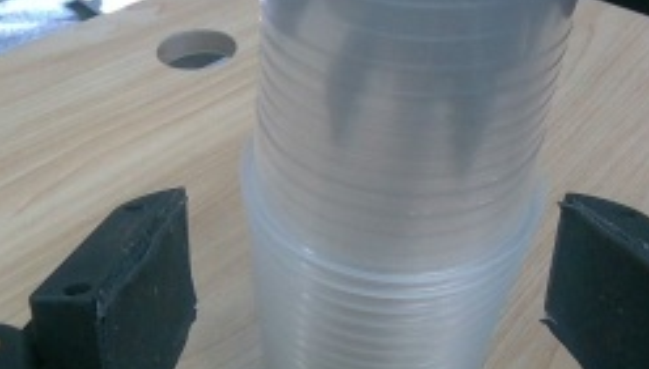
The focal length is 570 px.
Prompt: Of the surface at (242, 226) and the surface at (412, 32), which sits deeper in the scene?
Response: the surface at (242, 226)

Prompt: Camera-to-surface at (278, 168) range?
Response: 11 cm

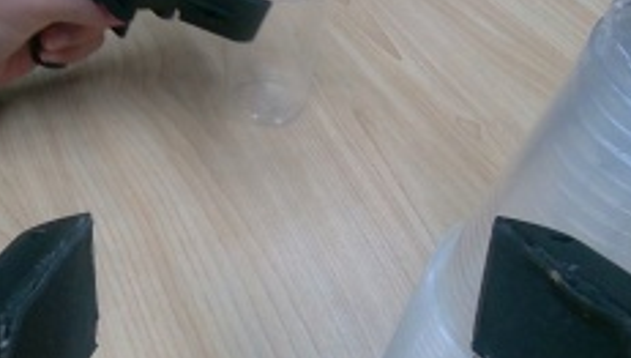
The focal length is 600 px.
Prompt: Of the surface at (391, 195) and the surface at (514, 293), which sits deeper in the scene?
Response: the surface at (391, 195)

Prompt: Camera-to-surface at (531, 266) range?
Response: 9 cm

